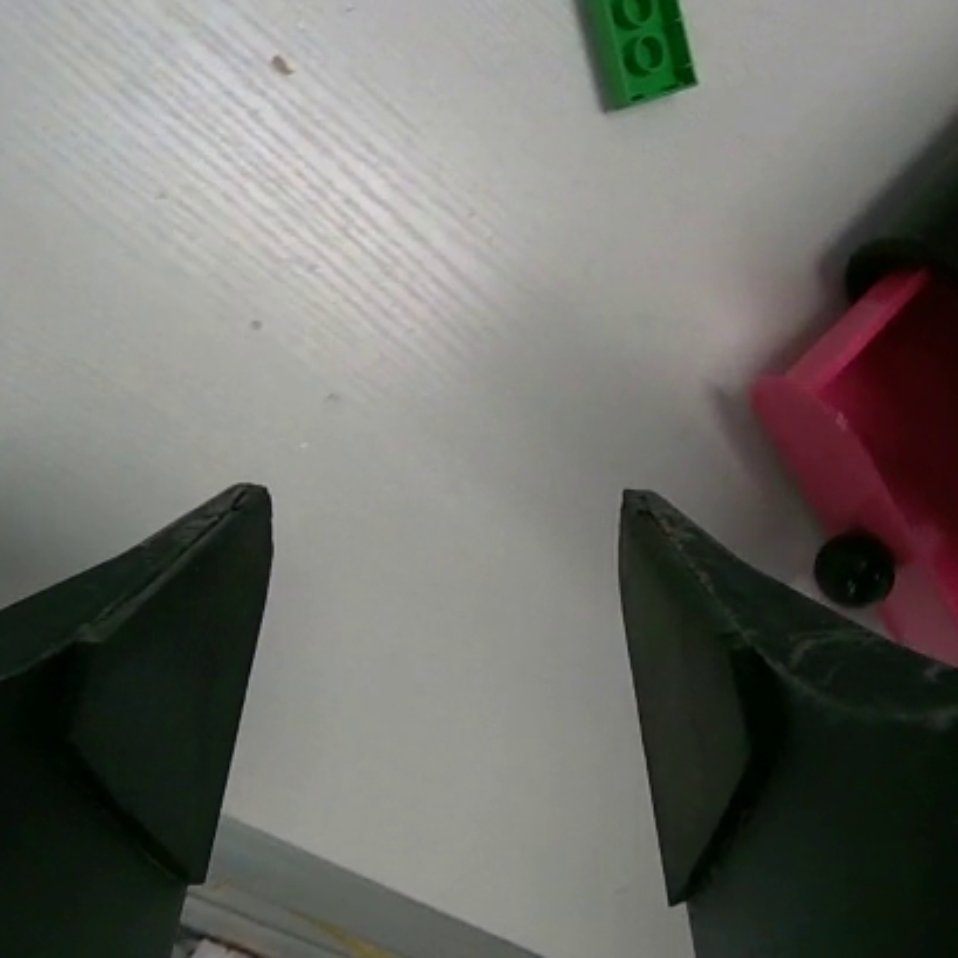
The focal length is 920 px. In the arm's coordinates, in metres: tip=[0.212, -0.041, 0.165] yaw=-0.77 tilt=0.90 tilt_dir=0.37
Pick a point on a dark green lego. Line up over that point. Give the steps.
Dark green lego: pixel (635, 19)
Going straight down, the gripper lands at: (228, 417)
Gap right in the picture ≈ 0.142 m
Gap up in the picture ≈ 0.136 m
Picture right, in the arm's axes = (cos(yaw), sin(yaw)) = (cos(-0.77), sin(-0.77)) = (0.718, -0.696)
Picture up, in the arm's axes = (-sin(yaw), cos(yaw)) = (0.696, 0.718)
Move = gap right * picture right + gap up * picture up = 0.142 * (0.718, -0.696) + 0.136 * (0.696, 0.718) = (0.197, -0.001) m
Goal = tip + move = (0.212, -0.041) + (0.197, -0.001) = (0.409, -0.042) m
Length of the move = sqrt(0.197^2 + (-0.001)^2) = 0.197 m
Lined up already (within 0.02 m)? 0.197 >= 0.02, so no
